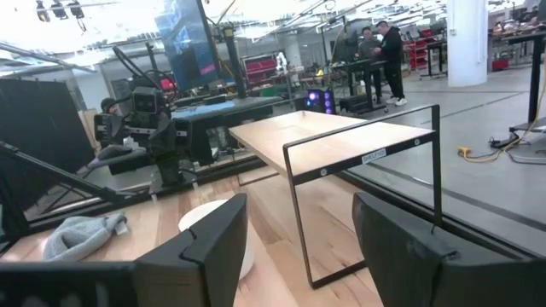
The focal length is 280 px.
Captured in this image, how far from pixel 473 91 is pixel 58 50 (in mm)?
6341

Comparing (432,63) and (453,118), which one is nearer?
(453,118)

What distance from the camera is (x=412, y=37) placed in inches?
195.67

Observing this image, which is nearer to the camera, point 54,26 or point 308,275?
point 308,275

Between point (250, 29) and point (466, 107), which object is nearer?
point (466, 107)

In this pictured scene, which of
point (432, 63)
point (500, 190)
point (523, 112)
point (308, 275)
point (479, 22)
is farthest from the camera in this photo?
point (432, 63)

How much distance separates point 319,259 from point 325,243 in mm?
36

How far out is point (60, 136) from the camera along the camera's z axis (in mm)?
3600

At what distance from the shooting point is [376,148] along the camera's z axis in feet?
1.071

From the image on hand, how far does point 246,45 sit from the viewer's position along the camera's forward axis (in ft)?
14.734

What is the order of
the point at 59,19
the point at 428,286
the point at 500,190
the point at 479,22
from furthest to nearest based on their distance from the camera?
1. the point at 479,22
2. the point at 59,19
3. the point at 500,190
4. the point at 428,286

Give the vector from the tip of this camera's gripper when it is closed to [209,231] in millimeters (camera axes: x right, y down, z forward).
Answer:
(-27, 2, -37)

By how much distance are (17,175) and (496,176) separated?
2.760 meters

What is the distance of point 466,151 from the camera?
2.604m

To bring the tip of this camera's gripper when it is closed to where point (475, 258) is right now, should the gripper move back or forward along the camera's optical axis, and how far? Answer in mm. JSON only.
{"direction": "back", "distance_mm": 52}

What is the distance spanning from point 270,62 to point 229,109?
3.640m

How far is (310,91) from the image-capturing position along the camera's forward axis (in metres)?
4.490

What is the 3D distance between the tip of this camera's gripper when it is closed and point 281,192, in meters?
0.514

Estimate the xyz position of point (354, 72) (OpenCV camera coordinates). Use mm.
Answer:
(1264, -1284, 4337)

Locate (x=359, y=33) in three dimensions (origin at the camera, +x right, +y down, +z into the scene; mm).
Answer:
(1388, -1961, 4464)

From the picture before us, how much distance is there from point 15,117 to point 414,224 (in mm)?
4186

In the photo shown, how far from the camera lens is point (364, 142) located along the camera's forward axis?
0.354 m

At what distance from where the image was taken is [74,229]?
1.717 feet

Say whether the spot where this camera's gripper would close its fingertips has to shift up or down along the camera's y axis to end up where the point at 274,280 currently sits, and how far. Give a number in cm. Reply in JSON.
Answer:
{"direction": "down", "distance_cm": 14.7}

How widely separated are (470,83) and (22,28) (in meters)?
6.664

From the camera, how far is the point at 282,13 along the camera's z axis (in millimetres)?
4460

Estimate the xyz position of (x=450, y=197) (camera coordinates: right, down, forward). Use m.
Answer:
(1.269, 0.308, 1.979)
